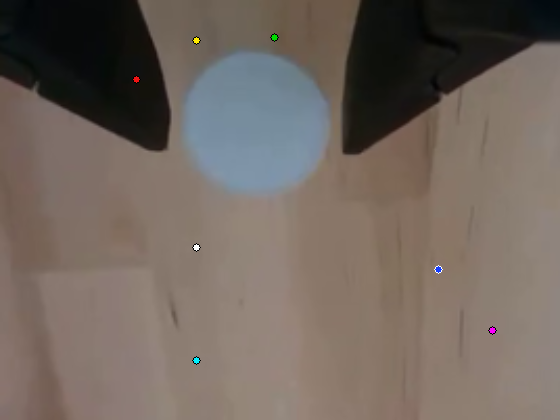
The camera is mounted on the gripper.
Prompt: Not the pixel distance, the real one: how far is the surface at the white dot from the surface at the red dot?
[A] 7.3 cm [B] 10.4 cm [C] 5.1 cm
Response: A

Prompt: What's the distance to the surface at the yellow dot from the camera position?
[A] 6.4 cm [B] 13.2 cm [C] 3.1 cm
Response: B

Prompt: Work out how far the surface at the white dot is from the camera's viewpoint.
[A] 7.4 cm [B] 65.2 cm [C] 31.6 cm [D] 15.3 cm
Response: D

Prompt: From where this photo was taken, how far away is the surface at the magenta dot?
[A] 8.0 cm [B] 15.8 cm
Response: B

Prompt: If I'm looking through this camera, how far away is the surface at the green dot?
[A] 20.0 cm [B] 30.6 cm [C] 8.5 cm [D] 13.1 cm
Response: D

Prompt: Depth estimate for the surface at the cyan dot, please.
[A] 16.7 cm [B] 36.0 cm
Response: A

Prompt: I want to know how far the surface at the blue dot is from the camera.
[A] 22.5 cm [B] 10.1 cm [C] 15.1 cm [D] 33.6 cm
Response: C

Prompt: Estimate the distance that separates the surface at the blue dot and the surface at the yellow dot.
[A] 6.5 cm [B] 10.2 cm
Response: B

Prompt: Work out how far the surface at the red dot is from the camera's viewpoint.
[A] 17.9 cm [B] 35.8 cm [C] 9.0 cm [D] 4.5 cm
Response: C

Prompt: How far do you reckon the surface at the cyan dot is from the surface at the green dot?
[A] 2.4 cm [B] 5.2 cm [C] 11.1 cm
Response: C

